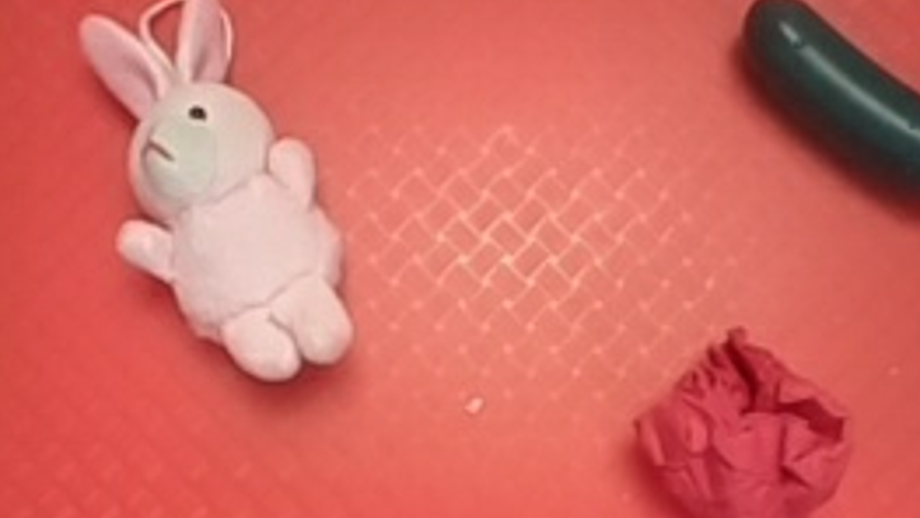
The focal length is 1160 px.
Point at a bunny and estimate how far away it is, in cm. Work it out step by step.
Location: (229, 197)
Edges: (146, 212), (308, 158)
Apparent size = √((308 - 146)² + (212 - 158)²) = 171 px
Physical size ≈ 4.1 cm
Distance = focal length · physical size / apparent size = 1160 · 4.1 / 171 = 27.8 cm
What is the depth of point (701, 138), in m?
0.307
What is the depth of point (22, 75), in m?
0.307
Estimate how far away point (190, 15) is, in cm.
29.6
